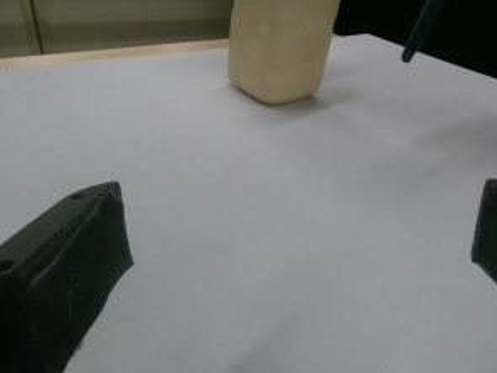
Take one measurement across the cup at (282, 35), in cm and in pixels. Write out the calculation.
Real size ≈ 9.8 cm
Edge pixels: (229, 30), (330, 40)
Size in pixels = sqrt((330 - 229)^2 + (40 - 30)^2) = 101 px
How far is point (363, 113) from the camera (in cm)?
38.3
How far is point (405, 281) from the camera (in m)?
0.20
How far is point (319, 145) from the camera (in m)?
0.31
